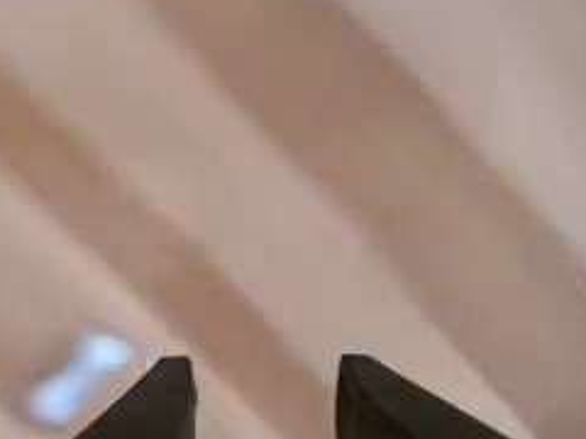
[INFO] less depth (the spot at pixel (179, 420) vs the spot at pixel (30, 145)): the spot at pixel (179, 420)
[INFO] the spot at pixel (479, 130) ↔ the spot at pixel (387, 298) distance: 4.0 centimeters
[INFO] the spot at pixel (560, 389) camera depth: 18.6 centimeters
